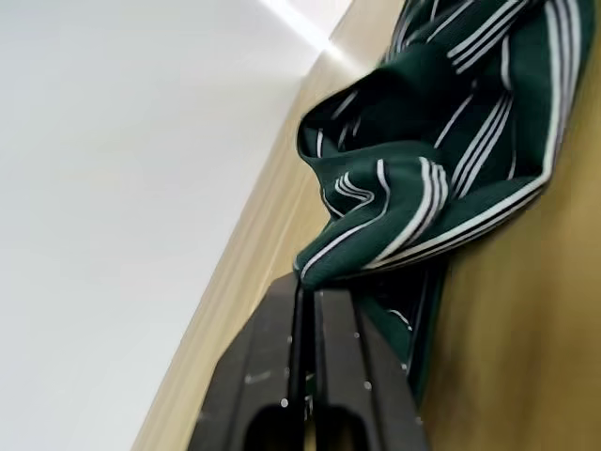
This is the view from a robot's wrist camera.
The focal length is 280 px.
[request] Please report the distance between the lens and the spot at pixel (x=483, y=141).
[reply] 11.1 centimetres
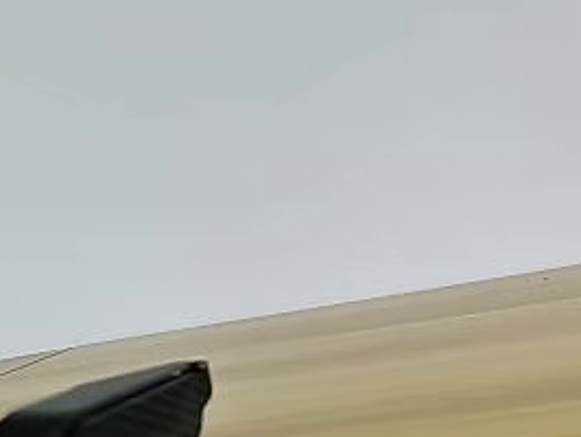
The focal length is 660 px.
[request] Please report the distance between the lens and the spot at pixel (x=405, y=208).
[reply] 54.7 centimetres
